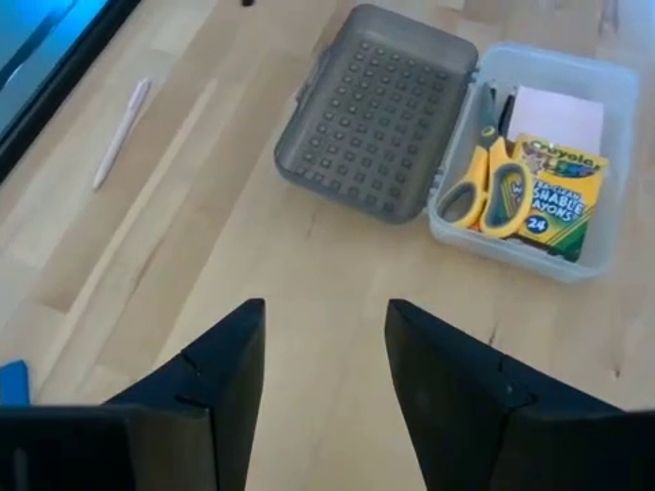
If the yellow-handled scissors were slid left in the camera's view with the gripper held still, would the two get closer? Return JSON.
Answer:
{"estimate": "yes"}
To lose sight of the yellow-handled scissors as quickly as possible by panning, which way should the camera go, right or left? Return JSON.
Answer:
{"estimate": "left"}
